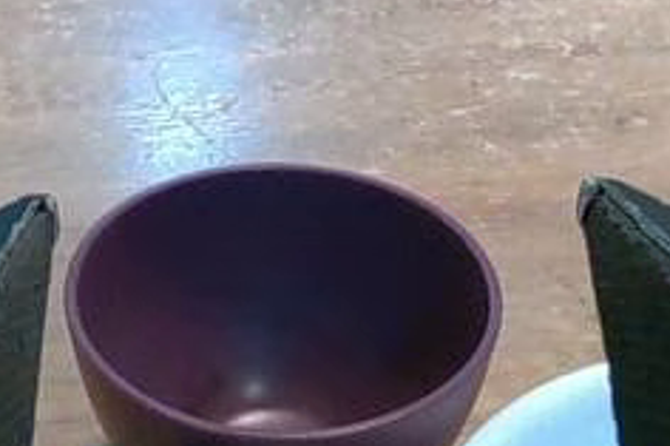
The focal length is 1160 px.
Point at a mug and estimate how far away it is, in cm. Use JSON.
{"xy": [279, 350], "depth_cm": 30.9}
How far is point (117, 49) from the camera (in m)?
0.52
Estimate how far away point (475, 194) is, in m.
0.41
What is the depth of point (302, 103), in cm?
47.6
